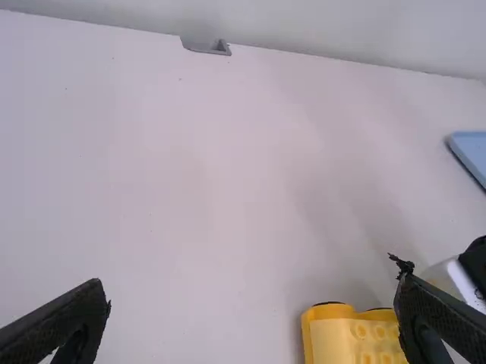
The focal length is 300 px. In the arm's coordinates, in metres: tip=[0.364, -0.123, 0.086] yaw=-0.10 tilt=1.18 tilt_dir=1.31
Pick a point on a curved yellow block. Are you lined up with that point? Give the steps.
Curved yellow block: at (339, 335)
Where the gripper would land if lowered straight down: (181, 357)
Gap right in the image ≈ 0.093 m
Gap up in the image ≈ 0.011 m
Image right, in the arm's axes = (cos(yaw), sin(yaw)) = (cos(-0.10), sin(-0.10)) = (0.995, -0.100)
Image up, in the arm's axes = (-sin(yaw), cos(yaw)) = (0.100, 0.995)
Move = gap right × image right + gap up × image up = 0.093 × (0.995, -0.100) + 0.011 × (0.100, 0.995) = (0.094, 0.002) m
Goal = tip + move = (0.364, -0.123) + (0.094, 0.002) = (0.458, -0.121) m
Distance to move = √(0.094² + 0.002²) = 0.094 m
Lined up (within 0.02 m)? 0.094 ≥ 0.02, so no
